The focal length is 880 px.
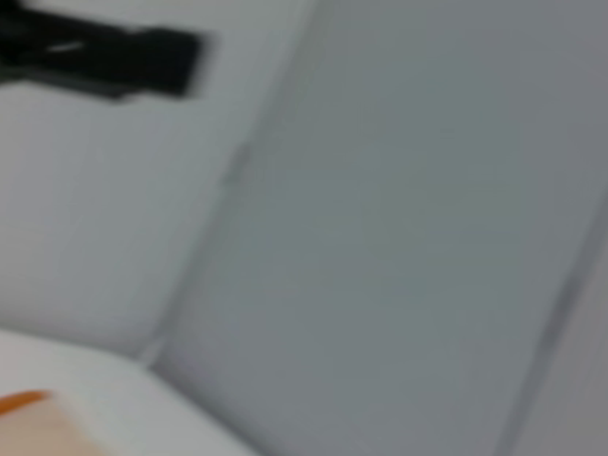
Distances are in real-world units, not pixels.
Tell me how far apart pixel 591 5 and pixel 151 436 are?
0.437 meters

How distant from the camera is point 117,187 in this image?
2.681 feet

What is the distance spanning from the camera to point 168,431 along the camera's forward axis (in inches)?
26.80

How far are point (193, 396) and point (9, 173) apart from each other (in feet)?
0.818

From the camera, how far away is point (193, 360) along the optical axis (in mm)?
819

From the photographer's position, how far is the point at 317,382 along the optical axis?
2.264 ft

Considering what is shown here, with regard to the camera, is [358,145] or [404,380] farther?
[358,145]

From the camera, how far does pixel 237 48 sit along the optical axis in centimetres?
84.4

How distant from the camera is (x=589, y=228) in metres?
0.558

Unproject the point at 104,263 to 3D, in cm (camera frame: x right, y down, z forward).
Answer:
(-18.4, 3.3, 83.3)

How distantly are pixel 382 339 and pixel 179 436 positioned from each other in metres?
0.170

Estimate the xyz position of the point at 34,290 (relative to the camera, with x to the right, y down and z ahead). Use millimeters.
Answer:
(-238, 54, 801)

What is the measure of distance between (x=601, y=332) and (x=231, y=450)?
305 millimetres

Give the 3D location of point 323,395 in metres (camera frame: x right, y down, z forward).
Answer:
(0.015, 0.128, 0.682)

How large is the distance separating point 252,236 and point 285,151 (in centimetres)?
8.4

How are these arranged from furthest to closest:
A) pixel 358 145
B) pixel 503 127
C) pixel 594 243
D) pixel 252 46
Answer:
pixel 252 46 > pixel 358 145 > pixel 503 127 > pixel 594 243

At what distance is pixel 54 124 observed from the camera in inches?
30.10

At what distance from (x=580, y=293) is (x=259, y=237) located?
13.13 inches

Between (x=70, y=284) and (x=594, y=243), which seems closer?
(x=594, y=243)

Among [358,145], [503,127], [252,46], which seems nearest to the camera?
[503,127]

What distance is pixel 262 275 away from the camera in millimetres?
785

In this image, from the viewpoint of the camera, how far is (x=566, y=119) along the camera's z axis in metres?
0.594

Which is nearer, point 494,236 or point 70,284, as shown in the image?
point 494,236
